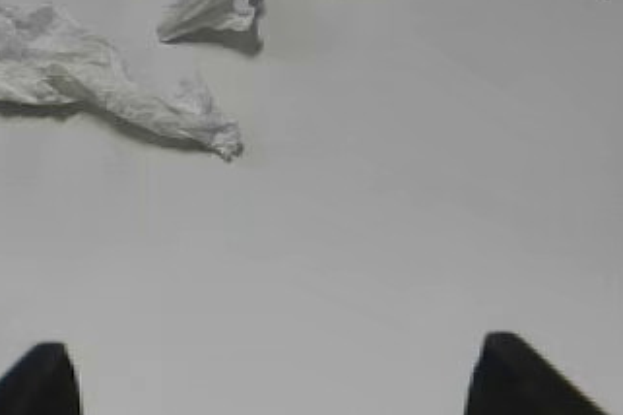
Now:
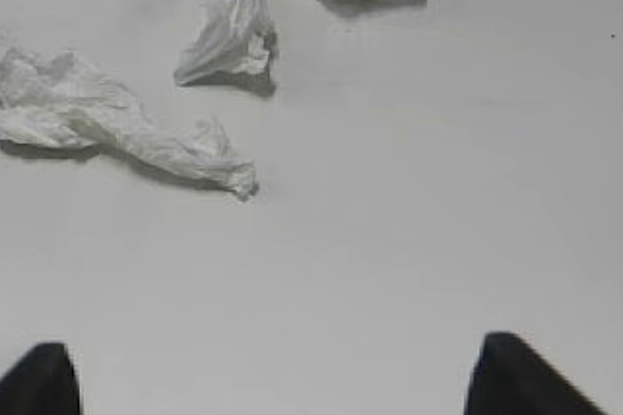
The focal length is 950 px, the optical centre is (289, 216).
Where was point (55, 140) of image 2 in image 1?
[33, 97]
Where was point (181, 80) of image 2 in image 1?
[165, 36]
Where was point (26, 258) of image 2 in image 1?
[4, 219]
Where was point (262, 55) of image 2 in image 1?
[248, 11]
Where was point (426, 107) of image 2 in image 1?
[415, 68]
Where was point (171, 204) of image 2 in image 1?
[154, 165]
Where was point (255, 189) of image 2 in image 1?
[239, 150]
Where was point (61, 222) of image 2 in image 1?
[40, 181]
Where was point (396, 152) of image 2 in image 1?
[384, 114]
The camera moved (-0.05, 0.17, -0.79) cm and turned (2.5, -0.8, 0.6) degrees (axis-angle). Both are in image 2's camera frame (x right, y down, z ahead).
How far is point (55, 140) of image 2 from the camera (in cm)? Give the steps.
In image 1: (33, 97)
Lens distortion: small
Without the rotation = (33, 97) rotated by (-2.5, 0.8, -0.6) degrees = (47, 142)
Parallax in x = 47 - 55 = -8 px, too small to triangulate
Depth ≈ 41.3 cm
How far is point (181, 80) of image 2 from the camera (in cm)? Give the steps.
In image 1: (165, 36)
Lens distortion: small
Without the rotation = (165, 36) rotated by (-2.5, 0.8, -0.6) degrees = (178, 80)
Parallax in x = 178 - 181 = -3 px, too small to triangulate
Depth ≈ 45.1 cm
